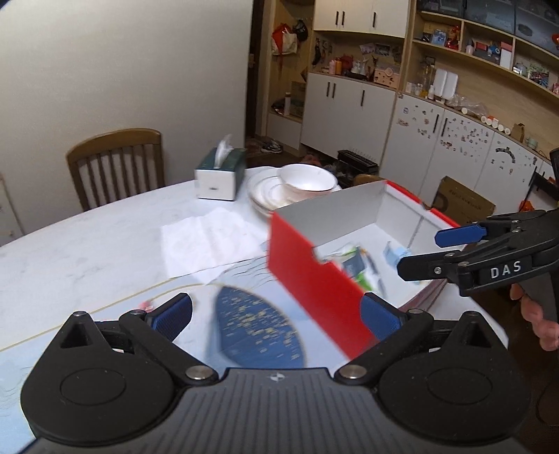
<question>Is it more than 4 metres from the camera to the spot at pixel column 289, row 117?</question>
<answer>No</answer>
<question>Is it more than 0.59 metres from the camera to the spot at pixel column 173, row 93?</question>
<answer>Yes</answer>
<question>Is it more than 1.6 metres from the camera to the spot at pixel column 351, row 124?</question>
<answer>Yes</answer>
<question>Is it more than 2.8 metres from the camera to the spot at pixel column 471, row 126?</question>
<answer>No</answer>
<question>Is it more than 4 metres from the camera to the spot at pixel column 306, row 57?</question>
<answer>No</answer>
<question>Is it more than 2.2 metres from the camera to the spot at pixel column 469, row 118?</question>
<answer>No</answer>
